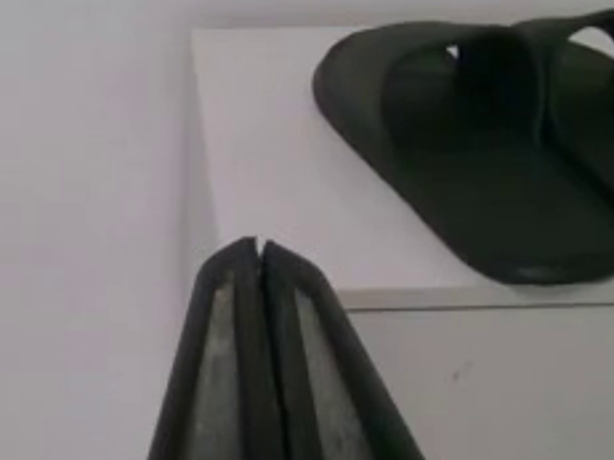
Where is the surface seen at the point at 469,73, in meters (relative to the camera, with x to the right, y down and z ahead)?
(0.069, -0.069, 0.407)

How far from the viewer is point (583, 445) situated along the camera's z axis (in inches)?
14.50

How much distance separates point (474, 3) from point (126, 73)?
8.48 inches

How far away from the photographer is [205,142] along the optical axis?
38.2cm

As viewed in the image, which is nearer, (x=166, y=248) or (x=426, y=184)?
(x=426, y=184)

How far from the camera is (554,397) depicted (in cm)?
34.8

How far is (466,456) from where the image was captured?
356mm

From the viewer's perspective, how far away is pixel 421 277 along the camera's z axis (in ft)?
1.005

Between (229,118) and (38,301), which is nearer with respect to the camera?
(229,118)

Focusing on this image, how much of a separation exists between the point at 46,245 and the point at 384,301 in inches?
13.37

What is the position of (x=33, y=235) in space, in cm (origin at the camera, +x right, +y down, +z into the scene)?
(-18.7, 0.3, 56.6)

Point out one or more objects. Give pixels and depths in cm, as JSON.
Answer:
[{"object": "black slippers", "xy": [551, 136], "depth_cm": 39.3}]

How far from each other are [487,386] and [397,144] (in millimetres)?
104

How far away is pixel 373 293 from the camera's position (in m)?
0.298

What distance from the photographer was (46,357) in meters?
0.618

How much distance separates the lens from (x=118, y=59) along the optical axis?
0.522 meters

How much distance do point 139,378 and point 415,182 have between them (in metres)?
0.364

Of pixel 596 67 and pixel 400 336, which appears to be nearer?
pixel 400 336
